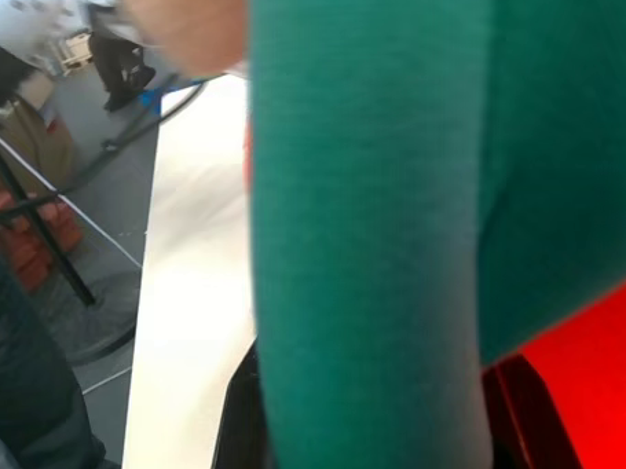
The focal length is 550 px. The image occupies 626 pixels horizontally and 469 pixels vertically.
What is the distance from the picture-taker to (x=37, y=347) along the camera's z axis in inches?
31.91

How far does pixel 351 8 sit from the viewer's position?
48mm

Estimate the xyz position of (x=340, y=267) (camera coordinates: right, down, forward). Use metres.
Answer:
(0.003, 0.003, 0.050)

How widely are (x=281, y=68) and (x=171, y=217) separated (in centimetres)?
41.6

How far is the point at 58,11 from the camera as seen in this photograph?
1.021 feet

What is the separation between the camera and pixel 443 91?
5.1 centimetres

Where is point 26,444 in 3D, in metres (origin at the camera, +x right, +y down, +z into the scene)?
(-0.451, 0.332, 0.859)

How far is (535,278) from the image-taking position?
6.5cm

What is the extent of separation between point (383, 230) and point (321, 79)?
15 millimetres

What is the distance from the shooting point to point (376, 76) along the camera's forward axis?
0.159ft

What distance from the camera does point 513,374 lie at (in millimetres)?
69

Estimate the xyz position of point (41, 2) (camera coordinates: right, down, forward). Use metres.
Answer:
(-0.154, -0.132, 0.307)

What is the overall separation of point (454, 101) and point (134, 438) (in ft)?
0.948

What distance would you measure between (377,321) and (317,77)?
23mm

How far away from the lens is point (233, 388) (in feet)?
0.228

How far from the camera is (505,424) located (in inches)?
2.51
